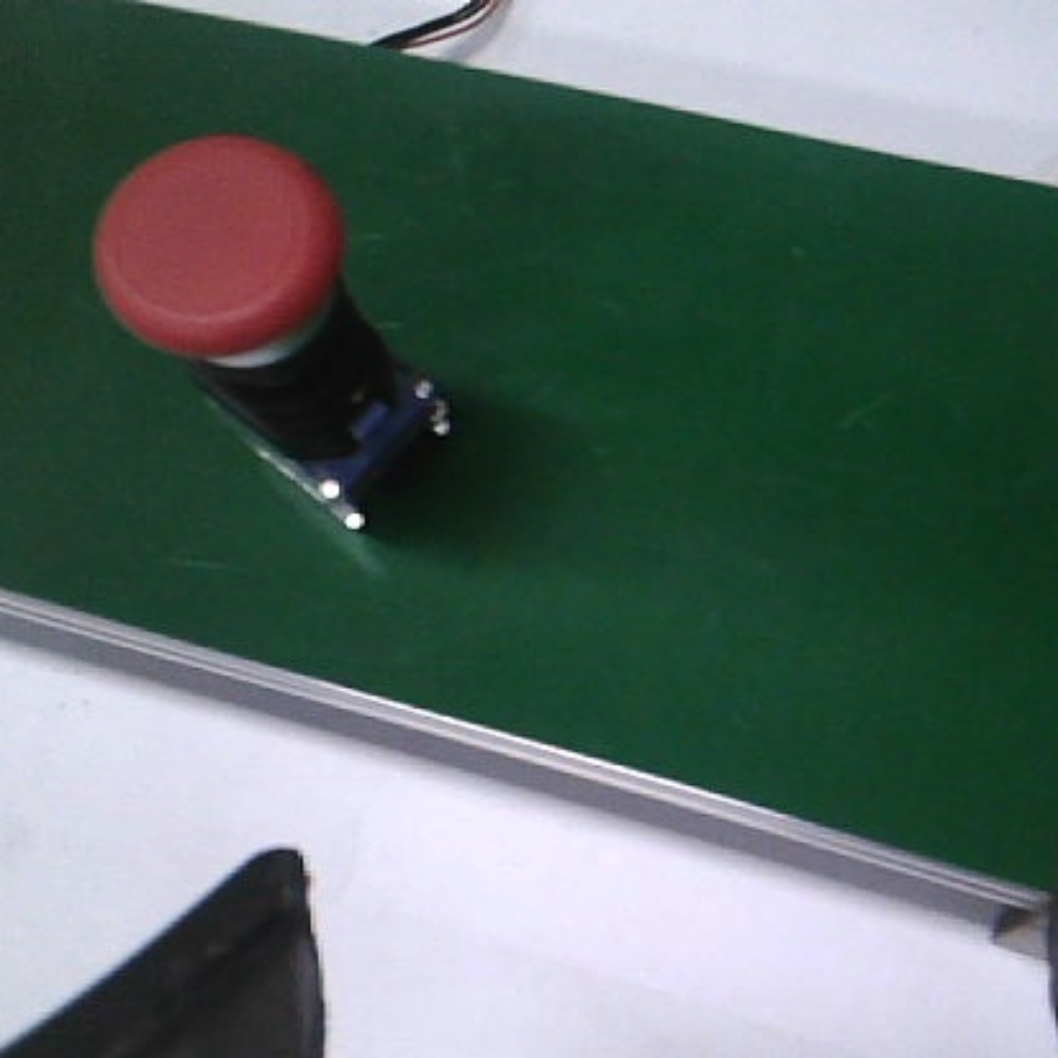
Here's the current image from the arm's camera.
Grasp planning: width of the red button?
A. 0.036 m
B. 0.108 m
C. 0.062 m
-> A. 0.036 m
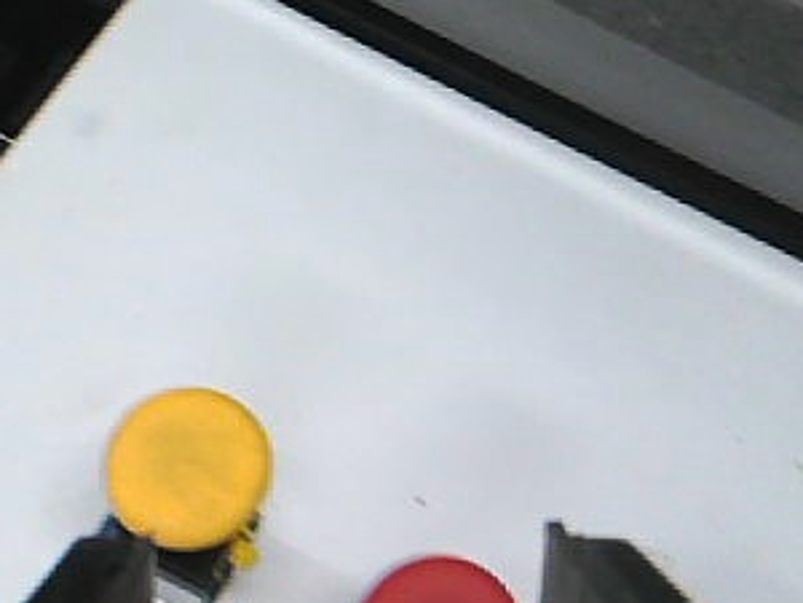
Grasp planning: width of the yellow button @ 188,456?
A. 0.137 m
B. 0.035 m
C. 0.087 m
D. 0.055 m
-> B. 0.035 m
